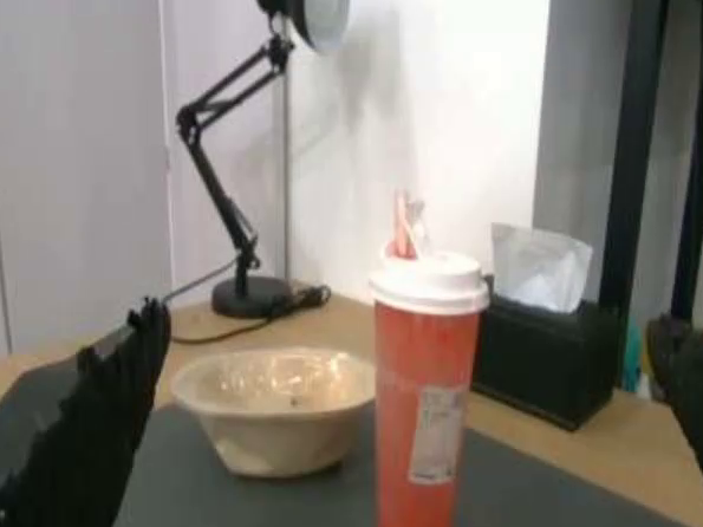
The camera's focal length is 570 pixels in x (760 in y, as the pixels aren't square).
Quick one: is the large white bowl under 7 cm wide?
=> no
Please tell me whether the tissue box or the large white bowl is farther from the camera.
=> the tissue box
